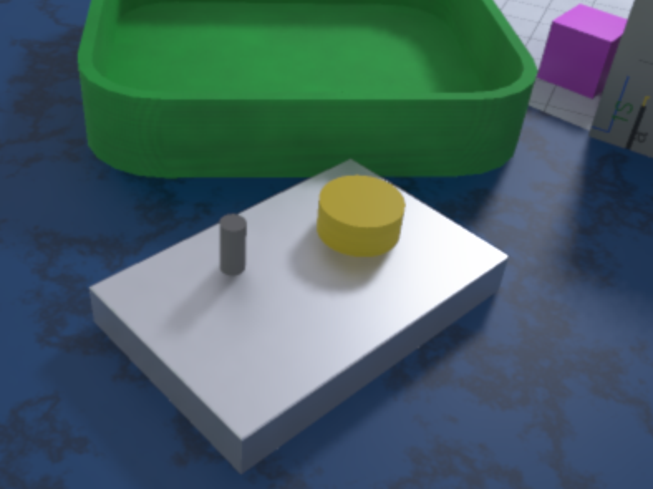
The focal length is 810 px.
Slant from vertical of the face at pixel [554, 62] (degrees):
0 degrees
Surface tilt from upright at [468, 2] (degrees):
0 degrees
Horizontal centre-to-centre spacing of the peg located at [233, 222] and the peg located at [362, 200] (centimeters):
5 centimeters
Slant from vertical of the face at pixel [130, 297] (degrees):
90 degrees
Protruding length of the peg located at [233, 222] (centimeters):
2 centimeters
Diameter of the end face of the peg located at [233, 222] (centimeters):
1 centimeter
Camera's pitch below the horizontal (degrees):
40 degrees
